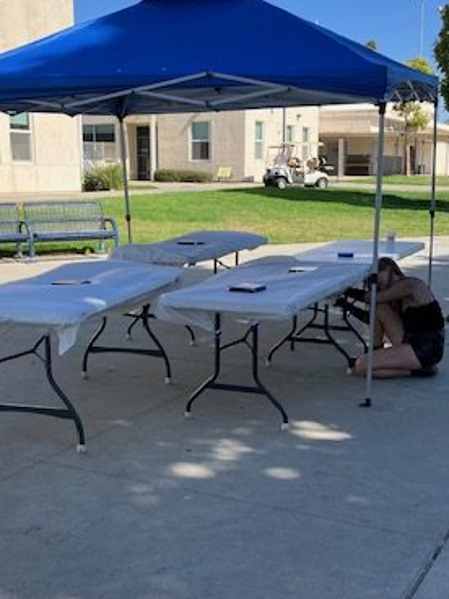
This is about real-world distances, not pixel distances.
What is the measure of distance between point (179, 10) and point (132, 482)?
3.96 m

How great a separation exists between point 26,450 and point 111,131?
3873 cm

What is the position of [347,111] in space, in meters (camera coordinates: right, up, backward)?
(8.25, 12.53, -58.67)

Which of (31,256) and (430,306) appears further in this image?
(31,256)

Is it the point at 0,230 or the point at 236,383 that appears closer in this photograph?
the point at 236,383

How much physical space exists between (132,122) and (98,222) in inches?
1100

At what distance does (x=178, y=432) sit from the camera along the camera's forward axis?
5.27 m

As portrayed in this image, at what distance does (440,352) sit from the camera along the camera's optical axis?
6651 millimetres

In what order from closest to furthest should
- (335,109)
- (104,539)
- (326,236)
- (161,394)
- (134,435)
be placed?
(104,539) → (134,435) → (161,394) → (326,236) → (335,109)

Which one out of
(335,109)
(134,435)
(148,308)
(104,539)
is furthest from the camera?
(335,109)

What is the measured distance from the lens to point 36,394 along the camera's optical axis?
610 cm

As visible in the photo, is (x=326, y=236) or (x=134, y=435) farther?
(x=326, y=236)

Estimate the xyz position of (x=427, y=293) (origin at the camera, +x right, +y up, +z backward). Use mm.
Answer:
(1550, 38, -6549)

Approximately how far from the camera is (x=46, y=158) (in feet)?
83.7

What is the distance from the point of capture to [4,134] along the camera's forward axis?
948 inches

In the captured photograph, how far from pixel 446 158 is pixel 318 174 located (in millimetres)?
33932

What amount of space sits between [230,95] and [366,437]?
455 centimetres

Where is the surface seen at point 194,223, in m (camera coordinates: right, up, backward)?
(-0.69, 1.72, -19.73)

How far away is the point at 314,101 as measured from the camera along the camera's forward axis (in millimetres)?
8025

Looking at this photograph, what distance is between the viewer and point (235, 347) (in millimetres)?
7583

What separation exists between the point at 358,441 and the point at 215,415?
102 cm

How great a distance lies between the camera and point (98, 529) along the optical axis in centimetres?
384

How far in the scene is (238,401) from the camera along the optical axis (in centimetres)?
594
